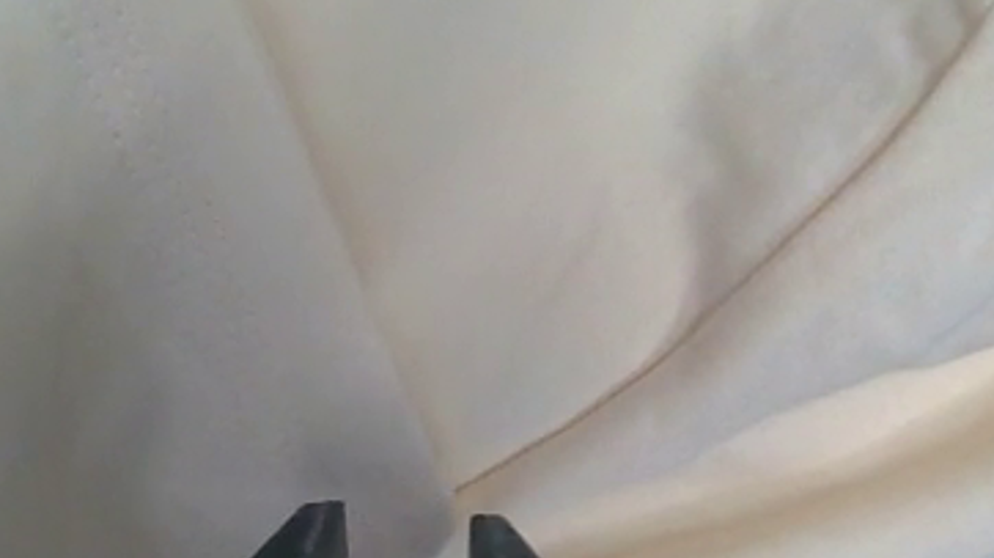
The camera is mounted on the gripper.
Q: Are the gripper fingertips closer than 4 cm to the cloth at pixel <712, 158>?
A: No
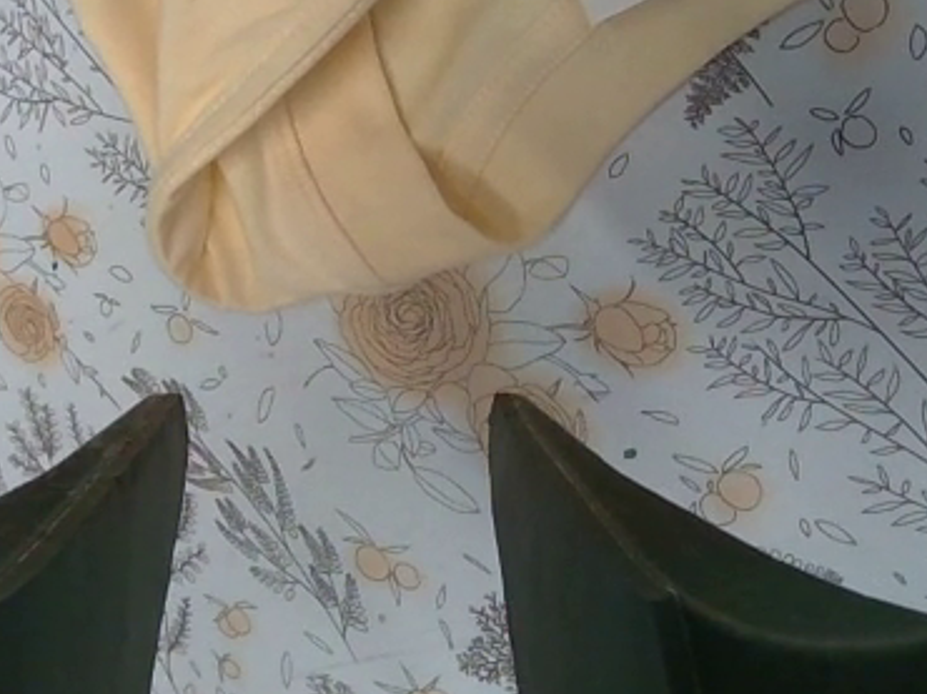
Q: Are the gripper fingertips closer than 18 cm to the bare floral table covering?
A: Yes
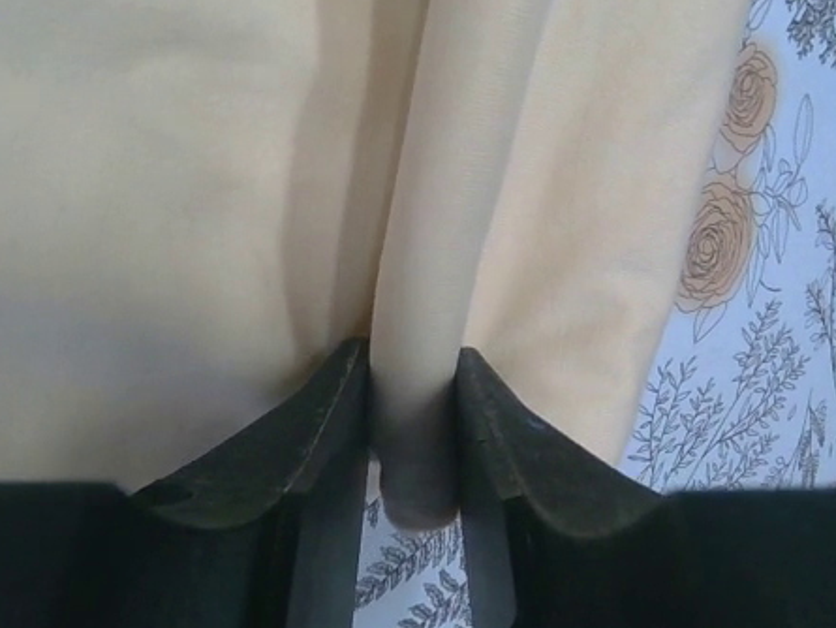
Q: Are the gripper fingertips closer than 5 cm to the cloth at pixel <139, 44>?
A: No
